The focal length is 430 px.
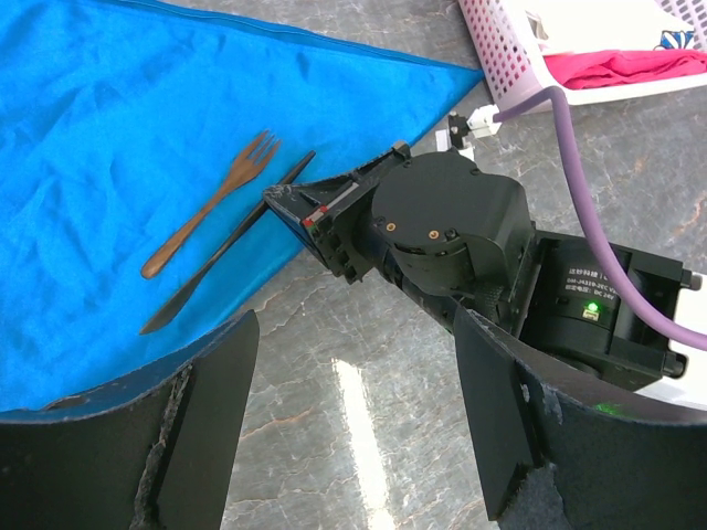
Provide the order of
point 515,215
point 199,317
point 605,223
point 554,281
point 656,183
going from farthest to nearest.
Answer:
point 656,183, point 605,223, point 199,317, point 554,281, point 515,215

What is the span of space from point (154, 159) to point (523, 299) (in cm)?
30.6

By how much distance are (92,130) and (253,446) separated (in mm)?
285

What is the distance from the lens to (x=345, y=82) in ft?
1.40

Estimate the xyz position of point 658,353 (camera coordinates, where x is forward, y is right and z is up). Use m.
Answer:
(0.202, 0.141, -0.041)

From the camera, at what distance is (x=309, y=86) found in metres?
0.41

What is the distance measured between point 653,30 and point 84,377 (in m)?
0.64

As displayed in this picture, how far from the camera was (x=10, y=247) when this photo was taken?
0.31 metres

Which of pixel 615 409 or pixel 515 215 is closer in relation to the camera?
pixel 615 409

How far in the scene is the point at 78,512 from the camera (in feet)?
0.20

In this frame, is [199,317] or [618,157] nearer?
[199,317]

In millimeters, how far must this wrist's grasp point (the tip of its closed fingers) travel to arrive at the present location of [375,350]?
252

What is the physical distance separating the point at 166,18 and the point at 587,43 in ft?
1.35

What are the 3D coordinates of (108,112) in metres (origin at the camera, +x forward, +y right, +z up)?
(0.351, -0.205, 0.127)

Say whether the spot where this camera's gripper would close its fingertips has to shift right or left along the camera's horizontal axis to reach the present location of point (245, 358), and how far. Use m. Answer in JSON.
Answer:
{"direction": "left", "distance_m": 0.034}

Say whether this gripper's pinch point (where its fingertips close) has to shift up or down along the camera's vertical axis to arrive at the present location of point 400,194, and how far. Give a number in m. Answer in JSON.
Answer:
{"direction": "up", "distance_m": 0.054}

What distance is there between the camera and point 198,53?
38.4cm

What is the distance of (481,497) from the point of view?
15.91 inches

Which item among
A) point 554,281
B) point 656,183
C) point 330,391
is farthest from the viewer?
point 656,183

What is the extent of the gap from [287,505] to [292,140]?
0.31m

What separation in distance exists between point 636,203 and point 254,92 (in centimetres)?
47.8

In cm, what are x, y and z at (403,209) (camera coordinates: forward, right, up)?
(20.8, 2.1, 2.8)

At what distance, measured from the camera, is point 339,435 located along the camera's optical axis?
37.1 cm

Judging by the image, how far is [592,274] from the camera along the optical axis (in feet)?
0.73

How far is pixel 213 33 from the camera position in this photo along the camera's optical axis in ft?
1.28

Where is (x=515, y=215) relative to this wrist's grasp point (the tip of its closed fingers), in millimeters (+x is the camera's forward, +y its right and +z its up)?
(45, 72, 42)
